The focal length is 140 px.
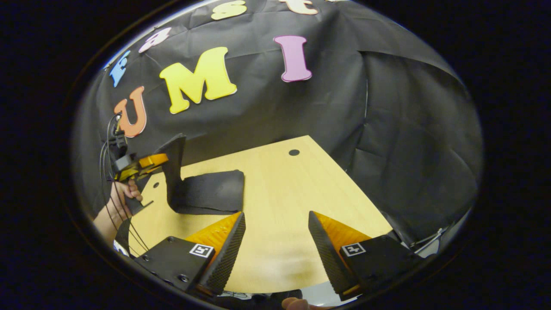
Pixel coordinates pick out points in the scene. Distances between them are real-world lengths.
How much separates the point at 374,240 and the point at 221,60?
0.768 metres

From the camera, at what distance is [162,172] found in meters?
0.757

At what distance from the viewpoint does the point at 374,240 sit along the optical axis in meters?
0.065

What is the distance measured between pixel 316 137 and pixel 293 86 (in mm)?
385

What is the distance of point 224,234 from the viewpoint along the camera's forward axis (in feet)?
0.318

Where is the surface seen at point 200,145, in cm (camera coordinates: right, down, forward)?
(-42.9, -8.4, 69.6)

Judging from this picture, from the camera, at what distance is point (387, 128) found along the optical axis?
628 millimetres

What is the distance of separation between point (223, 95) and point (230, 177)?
42.9cm

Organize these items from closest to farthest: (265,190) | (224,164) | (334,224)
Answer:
(334,224)
(265,190)
(224,164)

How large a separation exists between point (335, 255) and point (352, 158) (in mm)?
1036

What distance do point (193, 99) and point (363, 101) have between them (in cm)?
97.3

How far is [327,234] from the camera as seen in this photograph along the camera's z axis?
0.095m

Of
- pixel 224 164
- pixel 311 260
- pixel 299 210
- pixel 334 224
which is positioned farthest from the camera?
pixel 224 164

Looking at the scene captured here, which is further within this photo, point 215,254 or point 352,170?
point 352,170

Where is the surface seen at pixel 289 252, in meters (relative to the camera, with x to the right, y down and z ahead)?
(0.033, 0.287, 0.295)

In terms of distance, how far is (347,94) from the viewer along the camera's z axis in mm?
670

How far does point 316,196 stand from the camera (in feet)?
1.490

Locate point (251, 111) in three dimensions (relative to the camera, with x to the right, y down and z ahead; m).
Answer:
(-0.128, -0.265, 0.647)

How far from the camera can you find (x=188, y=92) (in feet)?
1.634

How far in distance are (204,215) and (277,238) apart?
296 millimetres

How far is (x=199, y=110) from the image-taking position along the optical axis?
1.872 ft

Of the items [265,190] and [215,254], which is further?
[265,190]

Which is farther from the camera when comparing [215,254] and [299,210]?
[299,210]
